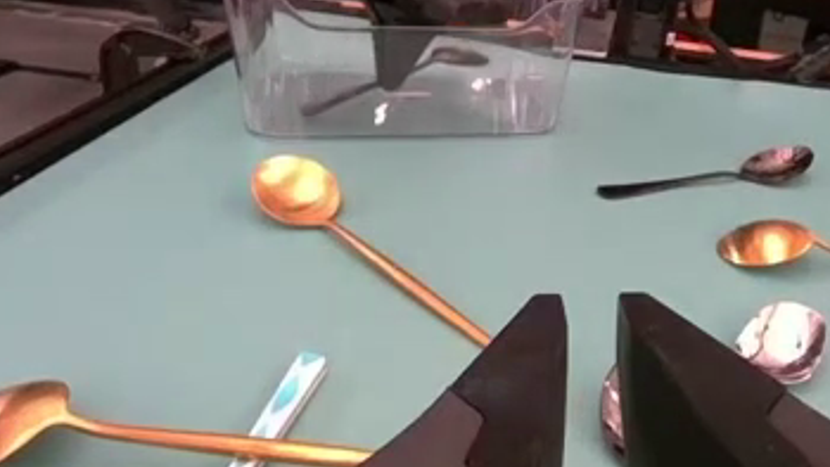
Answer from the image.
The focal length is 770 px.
Suppose the copper spoon at 24,408 is rotated so it points at the gold spoon at 769,242. Does it then point left or right in the camera's view? Answer: right
Turn the picture a quarter turn clockwise: would the gold spoon at 769,242 be below or above the copper spoon at 24,408? Answer: below
First claim: the copper spoon at 24,408 is nearer the camera than the gold spoon at 769,242. Second claim: the gold spoon at 769,242 is nearer the camera than the copper spoon at 24,408. Which is true, the first claim or the second claim? Answer: the first claim
